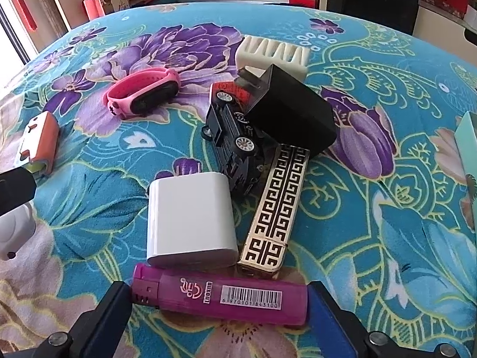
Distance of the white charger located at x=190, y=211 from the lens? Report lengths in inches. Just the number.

5

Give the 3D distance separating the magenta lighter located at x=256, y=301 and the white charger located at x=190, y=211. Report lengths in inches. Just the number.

2

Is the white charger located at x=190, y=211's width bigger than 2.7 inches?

nope

